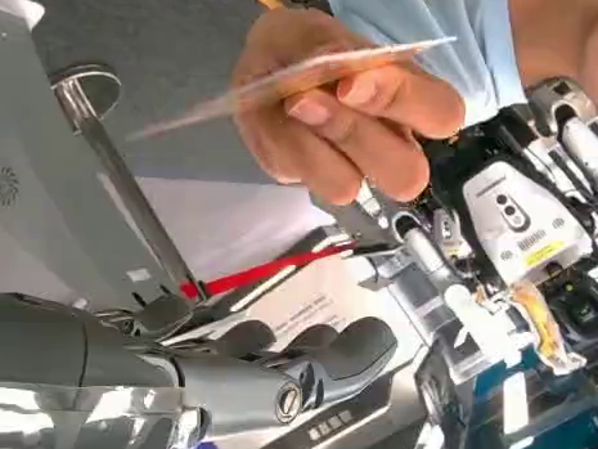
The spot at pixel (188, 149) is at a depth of 285.9 cm.
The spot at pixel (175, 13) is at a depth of 188.7 cm.
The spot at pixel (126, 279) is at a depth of 117.8 cm.
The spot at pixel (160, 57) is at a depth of 205.4 cm.
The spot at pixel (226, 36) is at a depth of 221.0 cm.
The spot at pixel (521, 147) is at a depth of 184.0 cm.
